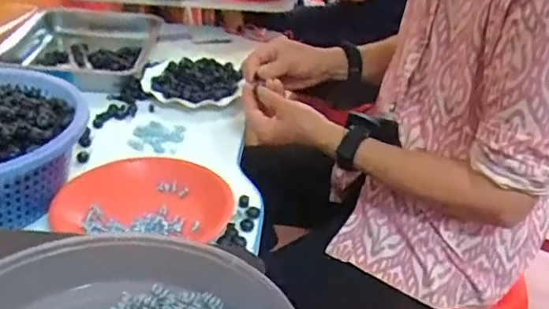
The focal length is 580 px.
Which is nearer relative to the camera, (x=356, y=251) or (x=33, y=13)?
(x=356, y=251)

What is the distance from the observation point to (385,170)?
2.377 feet

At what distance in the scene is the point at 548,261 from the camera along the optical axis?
1.488 metres

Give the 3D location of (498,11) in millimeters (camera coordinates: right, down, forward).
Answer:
(222, -142, 581)

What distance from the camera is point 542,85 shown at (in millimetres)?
572

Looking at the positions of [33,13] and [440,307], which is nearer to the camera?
[440,307]

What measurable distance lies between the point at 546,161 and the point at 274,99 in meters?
0.349

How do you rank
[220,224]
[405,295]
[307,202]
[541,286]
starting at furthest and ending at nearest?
[541,286], [307,202], [405,295], [220,224]

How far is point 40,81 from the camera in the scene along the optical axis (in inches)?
29.29

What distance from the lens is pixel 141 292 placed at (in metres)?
0.412

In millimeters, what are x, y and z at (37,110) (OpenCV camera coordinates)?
(-268, -49, 660)

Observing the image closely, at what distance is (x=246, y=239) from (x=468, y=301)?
0.339 m

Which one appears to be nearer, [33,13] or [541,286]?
[33,13]

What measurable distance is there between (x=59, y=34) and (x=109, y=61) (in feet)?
0.650

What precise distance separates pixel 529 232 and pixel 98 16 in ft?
3.011

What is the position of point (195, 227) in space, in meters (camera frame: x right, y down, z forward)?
(-0.088, 0.081, 0.645)

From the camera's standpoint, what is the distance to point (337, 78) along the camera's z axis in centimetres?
93.0

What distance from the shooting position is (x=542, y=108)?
1.929 ft

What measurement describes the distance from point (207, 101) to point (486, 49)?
43.8 cm

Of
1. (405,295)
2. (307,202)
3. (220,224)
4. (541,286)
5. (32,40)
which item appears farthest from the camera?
(541,286)

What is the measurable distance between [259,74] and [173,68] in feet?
0.650

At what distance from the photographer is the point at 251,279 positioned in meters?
0.397

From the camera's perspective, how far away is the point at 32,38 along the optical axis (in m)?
1.176
